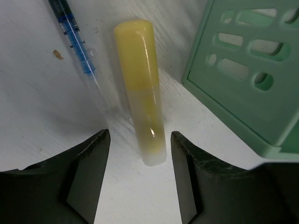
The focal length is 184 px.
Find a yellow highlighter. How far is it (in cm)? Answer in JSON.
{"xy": [139, 79], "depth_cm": 11.8}
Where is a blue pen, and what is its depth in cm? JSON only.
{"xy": [75, 39], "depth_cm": 11.3}
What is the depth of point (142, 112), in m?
0.13
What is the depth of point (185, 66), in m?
0.14
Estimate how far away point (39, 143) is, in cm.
14.7
